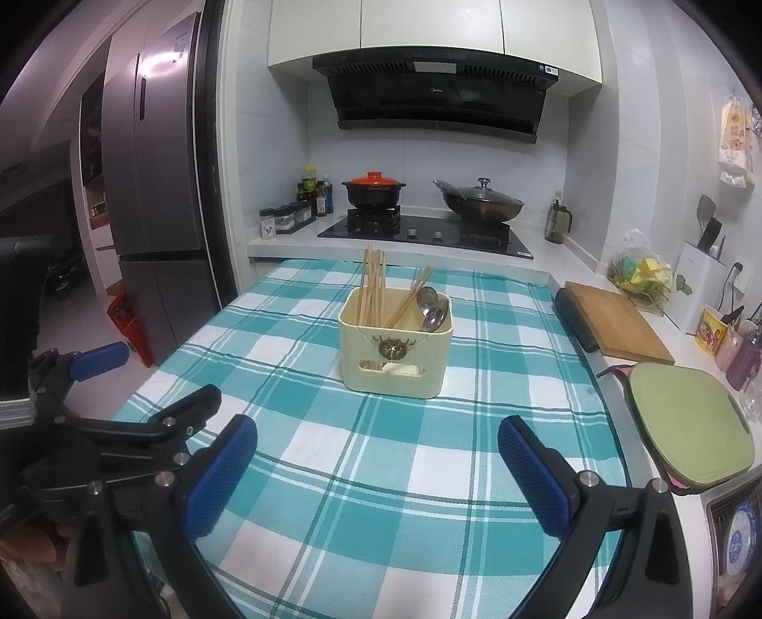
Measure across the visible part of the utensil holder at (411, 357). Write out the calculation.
Actual size ≈ 15.2 cm
Edges: (339, 339), (449, 347)
Size in the image = sqrt((449 - 339)^2 + (347 - 339)^2) = 110 px
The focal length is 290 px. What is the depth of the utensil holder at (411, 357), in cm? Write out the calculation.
Depth = focal length * actual size / size in the image = 290 * 15.2 / 110 = 40.1 cm
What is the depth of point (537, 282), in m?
0.780
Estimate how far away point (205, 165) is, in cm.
73.1
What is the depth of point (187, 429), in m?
0.108
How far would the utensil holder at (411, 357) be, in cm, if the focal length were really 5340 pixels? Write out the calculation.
Depth = focal length * actual size / size in the image = 5340 * 15.2 / 110 = 737.9 cm
